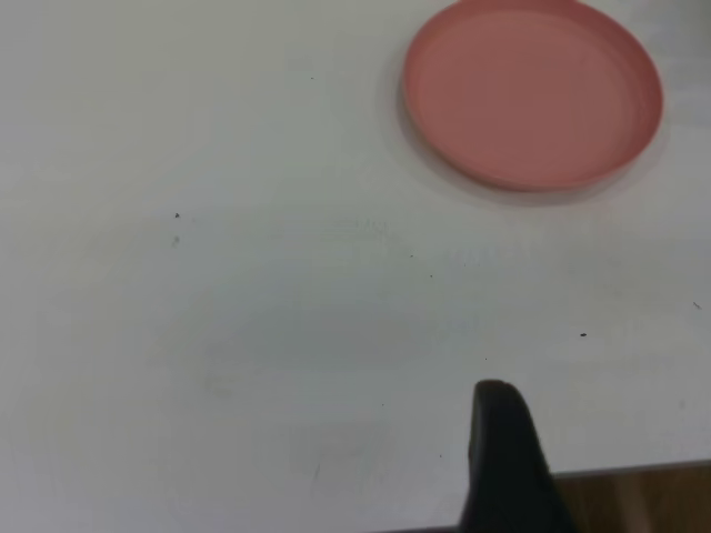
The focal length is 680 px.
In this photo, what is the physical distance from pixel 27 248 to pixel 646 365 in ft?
1.145

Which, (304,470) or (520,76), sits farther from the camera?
(520,76)

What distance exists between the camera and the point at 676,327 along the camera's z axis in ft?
1.270

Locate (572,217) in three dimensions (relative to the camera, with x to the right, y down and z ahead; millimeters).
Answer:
(129, -35, 422)

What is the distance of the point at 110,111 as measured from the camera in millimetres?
444

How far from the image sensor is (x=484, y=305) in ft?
1.258

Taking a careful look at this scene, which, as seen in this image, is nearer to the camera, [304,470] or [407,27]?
[304,470]

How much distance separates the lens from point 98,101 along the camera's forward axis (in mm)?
447

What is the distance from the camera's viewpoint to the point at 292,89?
46.4cm

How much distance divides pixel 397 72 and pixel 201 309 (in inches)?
8.85

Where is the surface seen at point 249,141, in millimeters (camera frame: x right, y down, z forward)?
(-73, -85, 439)

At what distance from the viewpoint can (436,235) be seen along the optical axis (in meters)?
0.408

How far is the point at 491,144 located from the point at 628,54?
128 millimetres

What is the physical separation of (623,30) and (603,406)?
274mm

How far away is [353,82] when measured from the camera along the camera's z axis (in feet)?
1.545

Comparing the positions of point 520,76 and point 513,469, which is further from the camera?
point 520,76

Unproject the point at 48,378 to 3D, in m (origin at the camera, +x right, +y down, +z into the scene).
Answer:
(-0.164, 0.055, 0.359)

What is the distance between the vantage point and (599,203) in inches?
16.95

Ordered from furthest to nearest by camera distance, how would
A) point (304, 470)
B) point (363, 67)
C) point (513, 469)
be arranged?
point (363, 67) > point (304, 470) > point (513, 469)

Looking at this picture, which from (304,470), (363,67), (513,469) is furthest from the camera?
(363,67)

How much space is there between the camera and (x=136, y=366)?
1.189ft

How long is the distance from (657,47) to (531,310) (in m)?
0.256

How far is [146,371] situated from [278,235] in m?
0.106
